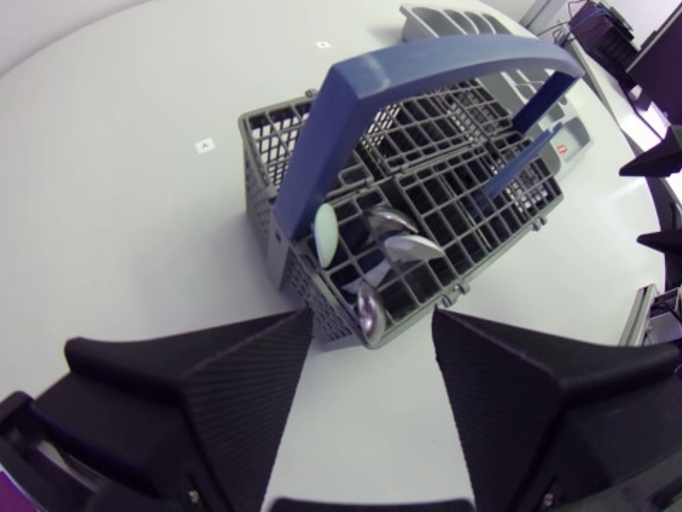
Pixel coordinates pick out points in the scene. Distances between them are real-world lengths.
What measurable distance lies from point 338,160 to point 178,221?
21.1 centimetres

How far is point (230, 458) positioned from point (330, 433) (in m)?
0.200

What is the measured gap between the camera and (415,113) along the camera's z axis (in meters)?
0.211

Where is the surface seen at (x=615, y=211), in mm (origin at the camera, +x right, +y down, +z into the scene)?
(535, -78, 457)

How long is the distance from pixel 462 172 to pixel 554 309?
0.255m

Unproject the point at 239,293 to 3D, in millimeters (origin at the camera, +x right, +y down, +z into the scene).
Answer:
(-84, 32, 256)

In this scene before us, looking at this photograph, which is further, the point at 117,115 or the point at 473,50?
the point at 117,115

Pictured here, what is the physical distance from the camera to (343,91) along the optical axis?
83mm

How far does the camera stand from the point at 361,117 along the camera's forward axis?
0.292 feet

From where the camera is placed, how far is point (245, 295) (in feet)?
0.841

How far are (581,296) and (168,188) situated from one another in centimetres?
51.5

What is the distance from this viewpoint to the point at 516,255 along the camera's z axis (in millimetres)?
341

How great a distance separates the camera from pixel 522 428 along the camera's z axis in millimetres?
52

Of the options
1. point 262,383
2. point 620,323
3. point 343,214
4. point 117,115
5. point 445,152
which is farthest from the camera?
point 620,323

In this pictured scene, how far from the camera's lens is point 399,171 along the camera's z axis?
183 mm

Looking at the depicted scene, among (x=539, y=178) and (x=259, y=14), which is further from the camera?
(x=259, y=14)

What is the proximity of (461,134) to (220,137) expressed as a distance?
0.756ft

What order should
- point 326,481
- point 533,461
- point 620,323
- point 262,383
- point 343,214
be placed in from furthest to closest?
point 620,323, point 326,481, point 343,214, point 262,383, point 533,461

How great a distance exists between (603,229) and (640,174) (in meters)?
0.271

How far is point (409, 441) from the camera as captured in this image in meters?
0.246

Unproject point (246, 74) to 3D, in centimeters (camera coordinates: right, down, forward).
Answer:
(-11.9, -21.4, 33.2)

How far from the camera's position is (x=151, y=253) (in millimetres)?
245

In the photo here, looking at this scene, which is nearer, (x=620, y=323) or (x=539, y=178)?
(x=539, y=178)
